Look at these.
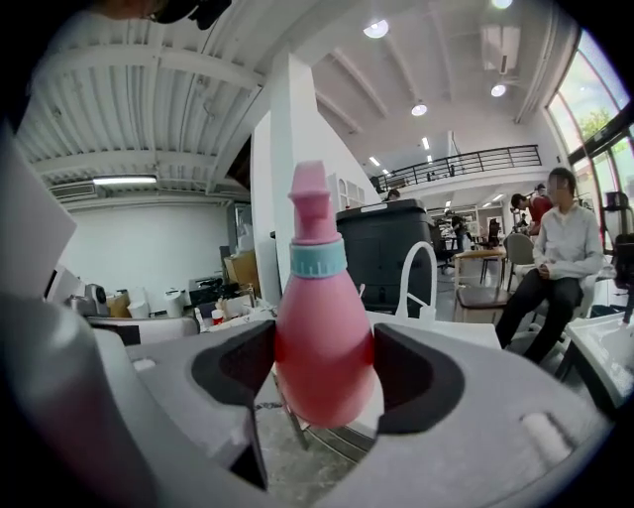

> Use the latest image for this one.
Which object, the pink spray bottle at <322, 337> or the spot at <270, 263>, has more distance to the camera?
The spot at <270, 263>.
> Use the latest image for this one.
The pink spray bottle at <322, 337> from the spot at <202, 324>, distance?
36.5 inches.
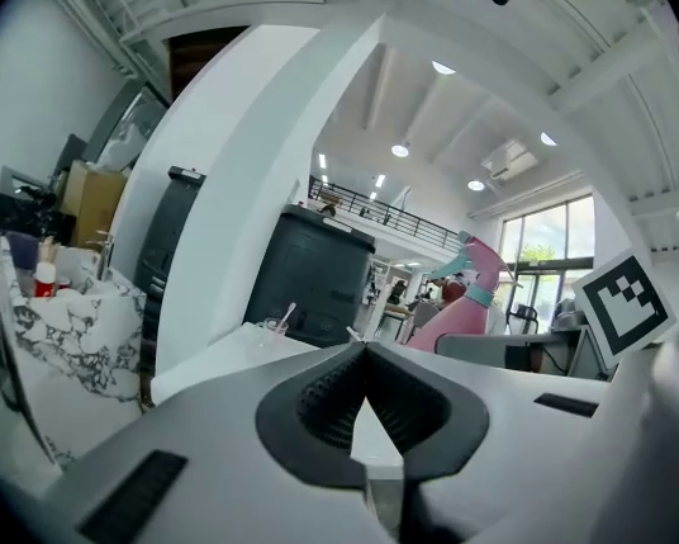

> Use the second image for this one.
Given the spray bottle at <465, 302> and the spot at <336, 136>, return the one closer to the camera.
The spray bottle at <465, 302>.
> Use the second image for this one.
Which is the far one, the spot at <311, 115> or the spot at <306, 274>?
The spot at <306, 274>.
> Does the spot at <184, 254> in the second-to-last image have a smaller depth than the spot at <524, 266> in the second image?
Yep.
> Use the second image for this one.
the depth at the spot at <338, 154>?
241.5 inches.
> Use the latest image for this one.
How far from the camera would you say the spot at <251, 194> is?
21.2 inches.
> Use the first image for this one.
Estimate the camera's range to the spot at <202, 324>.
25.3 inches.
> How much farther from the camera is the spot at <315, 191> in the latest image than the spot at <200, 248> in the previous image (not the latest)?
129.1 inches.
